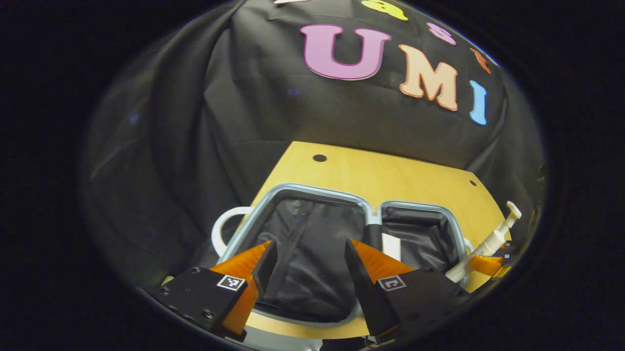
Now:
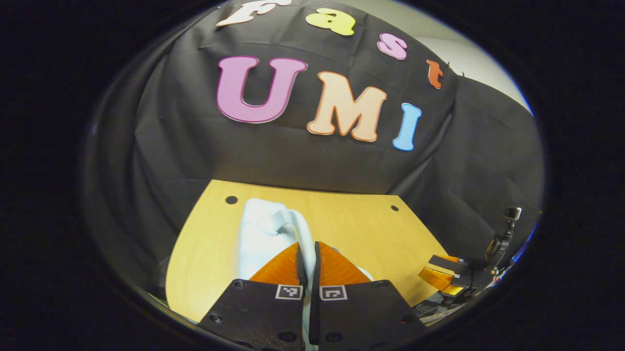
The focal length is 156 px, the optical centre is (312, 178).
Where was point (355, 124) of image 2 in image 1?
[439, 92]
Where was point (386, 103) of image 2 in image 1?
[458, 78]
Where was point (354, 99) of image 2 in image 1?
[434, 70]
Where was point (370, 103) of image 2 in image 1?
[446, 75]
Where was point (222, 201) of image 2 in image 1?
[309, 158]
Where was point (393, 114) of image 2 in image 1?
[466, 89]
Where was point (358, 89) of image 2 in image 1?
[433, 62]
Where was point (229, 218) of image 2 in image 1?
[319, 174]
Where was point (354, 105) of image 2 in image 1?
[435, 75]
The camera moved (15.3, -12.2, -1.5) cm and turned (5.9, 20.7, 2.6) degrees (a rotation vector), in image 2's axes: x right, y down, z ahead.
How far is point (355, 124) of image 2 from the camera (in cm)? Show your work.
Match in image 1: (439, 92)
Lens distortion: too large to triangulate
Depth by eye ≈ 60.5 cm
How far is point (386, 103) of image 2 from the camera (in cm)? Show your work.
Match in image 1: (458, 78)
Lens distortion: too large to triangulate
Depth by eye ≈ 56.8 cm
